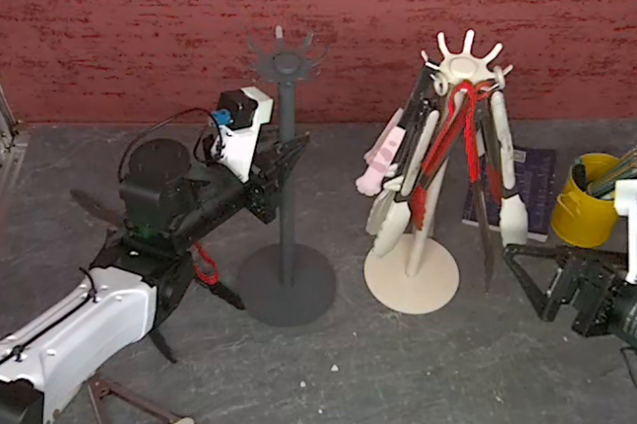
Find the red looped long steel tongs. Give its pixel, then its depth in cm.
(469, 91), 70.9 cm
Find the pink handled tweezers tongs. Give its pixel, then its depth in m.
(381, 156), 0.796 m
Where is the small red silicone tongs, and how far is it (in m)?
(466, 91), 0.703 m
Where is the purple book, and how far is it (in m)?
(539, 167), 1.167 m
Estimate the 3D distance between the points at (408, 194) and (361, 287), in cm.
26.0
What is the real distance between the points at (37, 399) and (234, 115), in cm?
31.9
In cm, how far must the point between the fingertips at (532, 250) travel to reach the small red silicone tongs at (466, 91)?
17.0
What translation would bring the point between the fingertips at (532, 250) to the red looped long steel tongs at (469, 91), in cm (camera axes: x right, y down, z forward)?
-5.7, -15.8, 1.8
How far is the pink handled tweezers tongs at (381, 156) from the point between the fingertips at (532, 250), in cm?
19.9
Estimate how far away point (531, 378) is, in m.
0.94
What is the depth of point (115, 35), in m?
1.11
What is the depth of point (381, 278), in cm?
103.5
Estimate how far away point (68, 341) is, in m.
0.53
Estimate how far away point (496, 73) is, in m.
0.73
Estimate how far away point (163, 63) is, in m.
1.16
